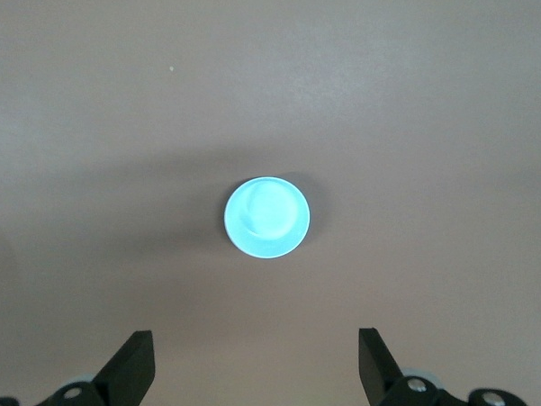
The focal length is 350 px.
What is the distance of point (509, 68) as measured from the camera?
489 mm

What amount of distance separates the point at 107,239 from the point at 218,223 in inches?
6.83

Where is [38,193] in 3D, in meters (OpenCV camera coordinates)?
(-0.346, -0.013, 0.523)

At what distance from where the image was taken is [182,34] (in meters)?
0.47

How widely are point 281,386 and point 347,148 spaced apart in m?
0.43

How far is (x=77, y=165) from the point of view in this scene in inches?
20.22

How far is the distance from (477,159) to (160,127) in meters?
0.47

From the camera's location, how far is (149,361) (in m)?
0.15

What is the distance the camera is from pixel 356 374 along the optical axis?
61.0cm

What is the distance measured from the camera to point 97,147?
508 mm

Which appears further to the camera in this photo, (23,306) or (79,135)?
(23,306)

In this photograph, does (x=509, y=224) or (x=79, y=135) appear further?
(x=509, y=224)

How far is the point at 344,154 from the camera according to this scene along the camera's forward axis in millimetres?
516

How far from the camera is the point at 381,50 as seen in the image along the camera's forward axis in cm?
48.1

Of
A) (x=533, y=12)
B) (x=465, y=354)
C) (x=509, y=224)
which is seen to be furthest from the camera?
(x=465, y=354)

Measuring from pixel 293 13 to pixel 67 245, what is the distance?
0.48m

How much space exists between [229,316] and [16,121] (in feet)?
1.40

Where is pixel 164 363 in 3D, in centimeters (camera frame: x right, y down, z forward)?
(-18.3, 27.7, 59.9)

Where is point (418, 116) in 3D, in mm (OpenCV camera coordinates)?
(216, -126, 504)

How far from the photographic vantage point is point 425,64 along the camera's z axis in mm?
486

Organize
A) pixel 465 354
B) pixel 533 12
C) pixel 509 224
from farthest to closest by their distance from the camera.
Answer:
pixel 465 354 > pixel 509 224 > pixel 533 12

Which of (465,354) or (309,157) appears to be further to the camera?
(465,354)
